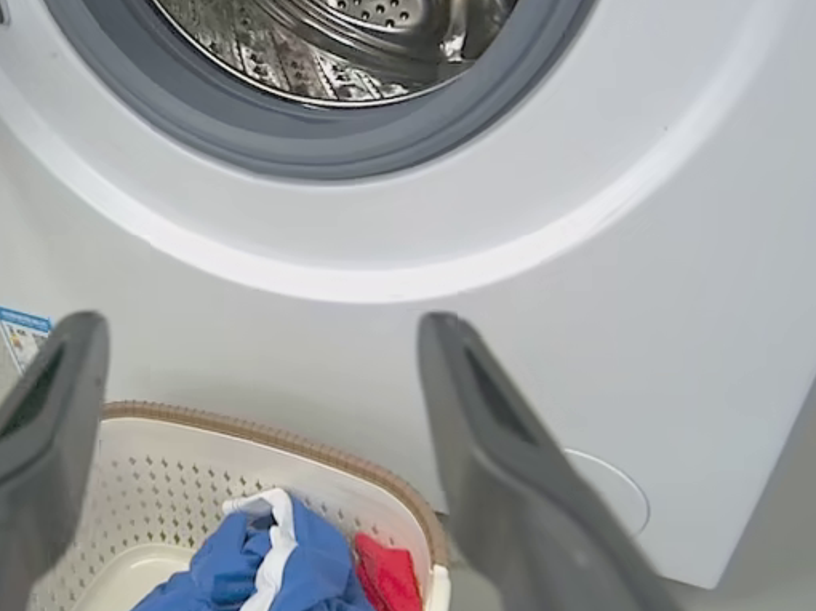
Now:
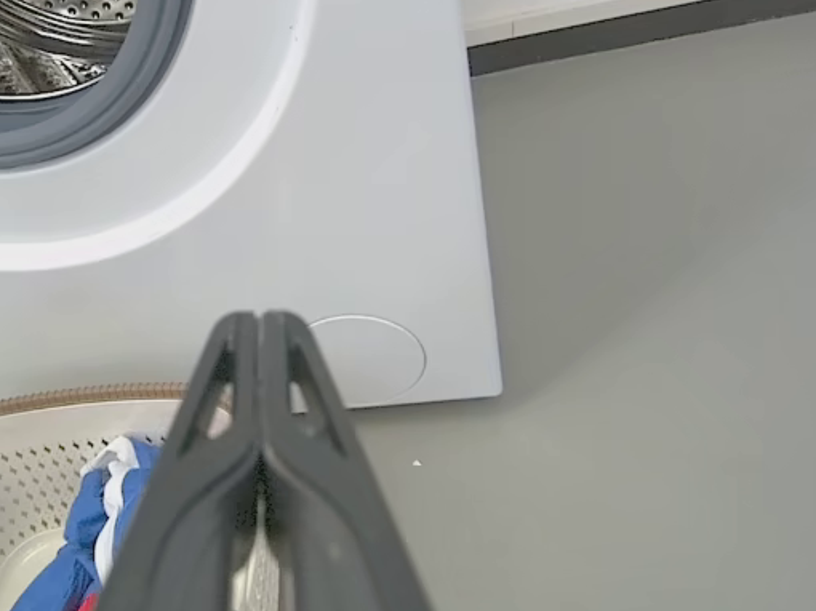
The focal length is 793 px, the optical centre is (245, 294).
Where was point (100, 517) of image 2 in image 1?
[245, 578]
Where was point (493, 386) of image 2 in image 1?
[710, 575]
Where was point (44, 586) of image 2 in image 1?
out of view
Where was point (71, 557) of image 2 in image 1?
[196, 604]
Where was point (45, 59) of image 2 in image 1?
[301, 49]
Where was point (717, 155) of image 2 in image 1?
out of view
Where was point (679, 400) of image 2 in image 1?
out of view
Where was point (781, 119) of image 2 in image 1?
out of view
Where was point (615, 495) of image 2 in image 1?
out of view
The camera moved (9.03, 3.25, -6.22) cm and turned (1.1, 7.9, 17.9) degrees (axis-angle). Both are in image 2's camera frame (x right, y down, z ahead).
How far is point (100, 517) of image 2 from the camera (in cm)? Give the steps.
In image 1: (245, 578)
Lens distortion: small
Corrected for the turn = (245, 578) rotated by (-1.1, -7.9, -17.9) degrees = (227, 599)
Parallax in x = 227 - 100 = 127 px
Pixels from centre = 227 - 245 = -18 px
Depth = (focal length × move right - pixels from centre × move ahead) / parallax = (793 × 9.03 - (-18) × (-6.22)) / 127 = (7160.79 - 111.96) / 127 = 7048.83 / 127 = 55.5 cm
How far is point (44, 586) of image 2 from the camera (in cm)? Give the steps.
In image 1: out of view, so can't triangulate
Estimated depth ≈ 58.0 cm
